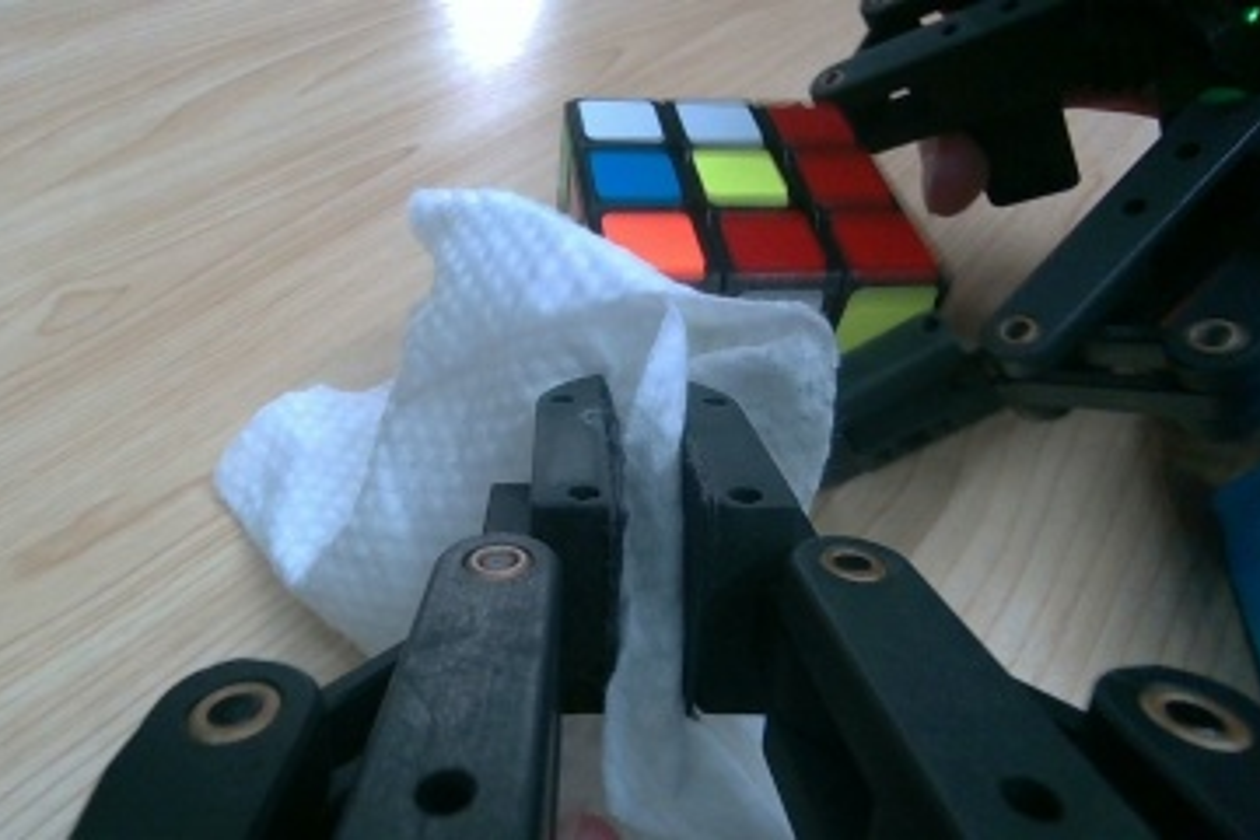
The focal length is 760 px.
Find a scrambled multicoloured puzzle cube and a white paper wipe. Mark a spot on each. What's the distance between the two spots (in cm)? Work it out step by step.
Scrambled multicoloured puzzle cube: pixel (733, 187), depth ≈ 12.8 cm
White paper wipe: pixel (393, 498), depth ≈ 10.9 cm
Difference in the image plane ≈ 7.3 cm
Depth difference = 12.8 − 10.9 = 1.9 cm
Total distance = √(difference in the image plane² + depth difference²) = √(7.3² + 1.9²) = 7.5 cm
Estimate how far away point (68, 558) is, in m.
0.139
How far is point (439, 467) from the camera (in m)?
0.106
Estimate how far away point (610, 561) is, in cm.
7.6
